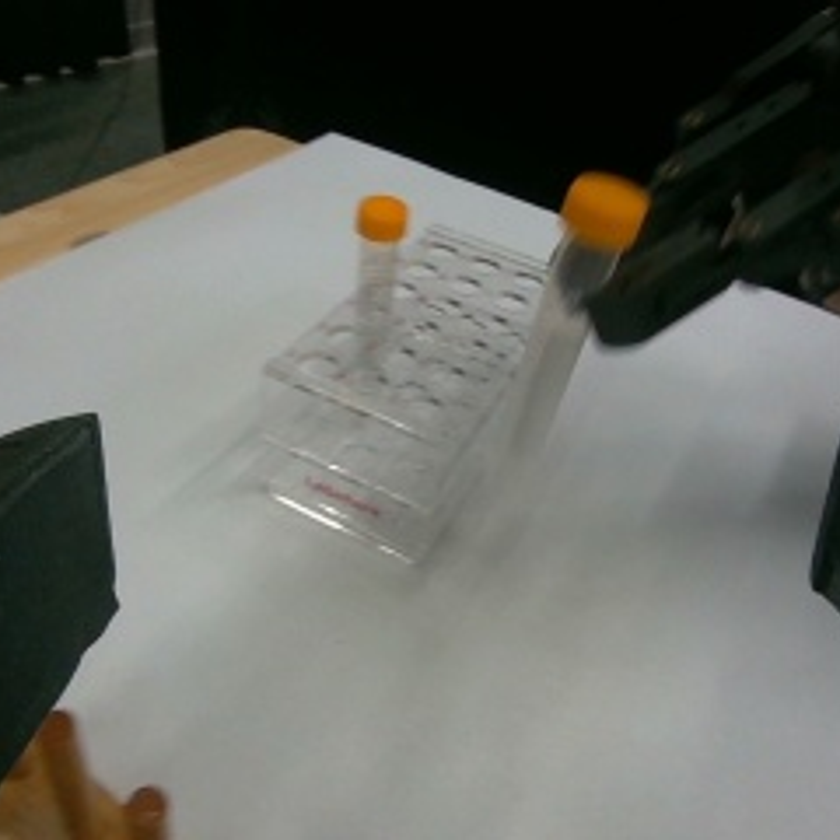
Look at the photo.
* **the orange cap seen at x=607, y=204 physical width:** 2.1cm.
* **depth at the orange cap seen at x=607, y=204:** 19.5cm.
